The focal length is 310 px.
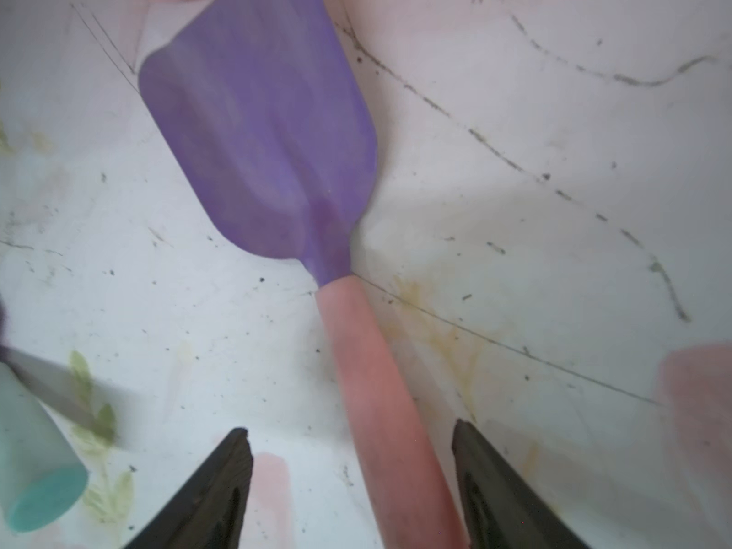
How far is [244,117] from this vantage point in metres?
0.112

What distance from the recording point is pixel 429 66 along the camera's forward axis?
0.106 m

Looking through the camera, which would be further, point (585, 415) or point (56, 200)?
point (56, 200)

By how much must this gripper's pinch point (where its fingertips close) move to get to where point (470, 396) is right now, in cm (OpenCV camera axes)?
(4.0, -1.0, 1.2)

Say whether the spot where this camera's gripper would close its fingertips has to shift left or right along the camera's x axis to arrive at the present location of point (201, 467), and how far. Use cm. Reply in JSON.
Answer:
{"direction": "left", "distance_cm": 3.6}

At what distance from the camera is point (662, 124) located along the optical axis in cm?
9.1

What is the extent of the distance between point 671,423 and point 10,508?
0.229 metres

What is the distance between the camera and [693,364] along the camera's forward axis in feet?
0.304

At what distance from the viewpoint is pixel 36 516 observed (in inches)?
4.66

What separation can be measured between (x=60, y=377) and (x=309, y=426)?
0.149 metres

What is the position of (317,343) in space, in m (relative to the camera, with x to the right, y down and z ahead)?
(-0.020, 0.025, 0.121)

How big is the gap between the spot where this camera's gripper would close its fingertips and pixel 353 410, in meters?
0.009

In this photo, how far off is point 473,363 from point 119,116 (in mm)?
189

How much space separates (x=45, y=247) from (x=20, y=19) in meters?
0.119

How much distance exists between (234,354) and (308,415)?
0.131 feet

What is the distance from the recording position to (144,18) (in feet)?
0.443

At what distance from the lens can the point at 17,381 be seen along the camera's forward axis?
0.518 ft

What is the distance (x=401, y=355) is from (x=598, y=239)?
0.229 ft

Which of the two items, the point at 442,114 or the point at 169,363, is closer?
the point at 442,114

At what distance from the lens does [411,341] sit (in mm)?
112

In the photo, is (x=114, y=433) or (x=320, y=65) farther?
(x=114, y=433)

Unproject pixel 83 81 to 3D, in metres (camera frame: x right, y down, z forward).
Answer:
(-0.144, -0.092, 0.146)

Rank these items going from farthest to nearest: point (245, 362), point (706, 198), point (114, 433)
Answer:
point (114, 433) > point (245, 362) > point (706, 198)

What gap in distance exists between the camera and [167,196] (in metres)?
0.136

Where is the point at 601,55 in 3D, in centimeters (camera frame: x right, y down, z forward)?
(7.0, -6.1, 9.4)

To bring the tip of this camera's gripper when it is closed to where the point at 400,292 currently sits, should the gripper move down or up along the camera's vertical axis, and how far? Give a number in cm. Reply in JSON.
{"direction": "up", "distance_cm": 4.3}

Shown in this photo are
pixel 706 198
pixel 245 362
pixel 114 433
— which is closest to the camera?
pixel 706 198
